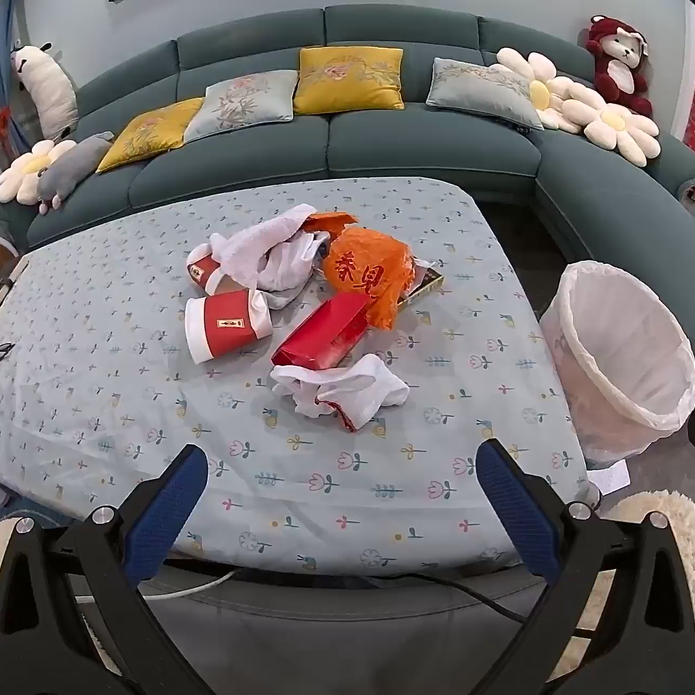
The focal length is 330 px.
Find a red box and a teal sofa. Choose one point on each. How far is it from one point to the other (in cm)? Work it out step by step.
Red box: pixel (324, 332), depth ≈ 28.8 cm
Teal sofa: pixel (338, 144), depth ≈ 84.4 cm
Difference in the image plane ≈ 58.8 cm
Depth difference = 84.4 - 28.8 = 55.6 cm
Distance = √(difference in the image plane² + depth difference²) = √(58.8² + 55.6²) = 80.9 cm
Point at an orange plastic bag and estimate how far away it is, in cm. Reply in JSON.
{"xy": [370, 272], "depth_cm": 32.7}
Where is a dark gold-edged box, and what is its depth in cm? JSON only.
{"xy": [423, 286], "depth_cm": 35.7}
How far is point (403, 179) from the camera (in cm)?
53.6
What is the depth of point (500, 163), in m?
0.816
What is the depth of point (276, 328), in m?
0.351
